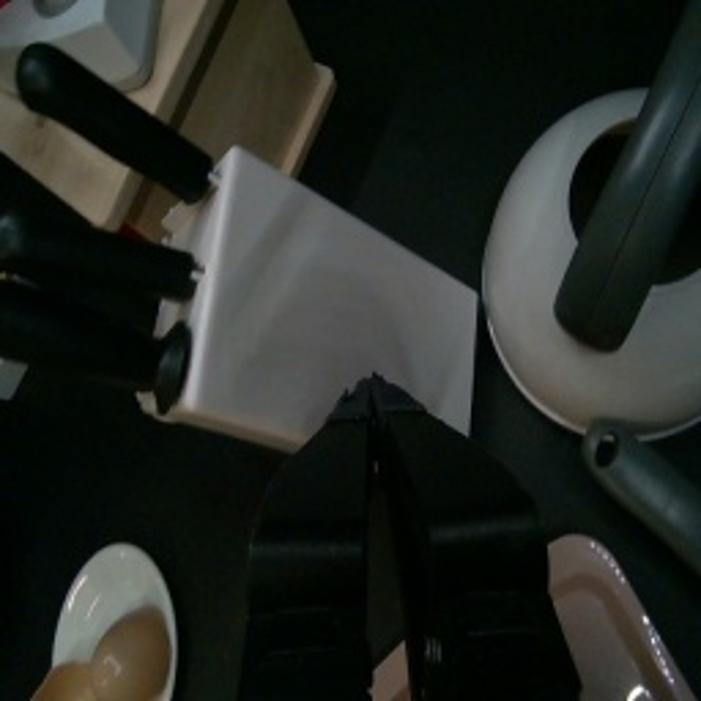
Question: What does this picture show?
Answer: A dark gripper reaches over a dark surface with a white knife block holding black-handled knives, a round white object with a dark grey handle, a pinkish dish, and a small white dish with brown egg-like items.

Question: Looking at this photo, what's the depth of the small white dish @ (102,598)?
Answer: 287 mm

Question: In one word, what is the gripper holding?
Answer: Nothing

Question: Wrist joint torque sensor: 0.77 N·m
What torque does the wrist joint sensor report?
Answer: The wrist joint torque sensor reports 0.77 N·m.

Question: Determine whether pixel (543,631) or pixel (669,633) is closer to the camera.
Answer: Pixel (543,631)

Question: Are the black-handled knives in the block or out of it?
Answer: In the block

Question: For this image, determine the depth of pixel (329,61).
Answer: 339 mm

